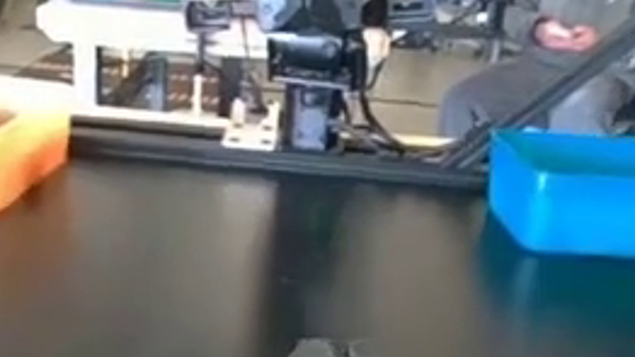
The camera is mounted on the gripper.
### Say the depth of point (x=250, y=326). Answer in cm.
I'd say 46.1 centimeters.

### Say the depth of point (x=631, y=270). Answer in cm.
I'd say 60.2 centimeters.

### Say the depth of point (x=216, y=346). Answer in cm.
I'd say 43.6 centimeters.

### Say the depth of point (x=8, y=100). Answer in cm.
I'd say 71.7 centimeters.

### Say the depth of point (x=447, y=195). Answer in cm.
I'd say 72.1 centimeters.

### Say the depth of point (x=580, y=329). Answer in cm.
I'd say 50.1 centimeters.

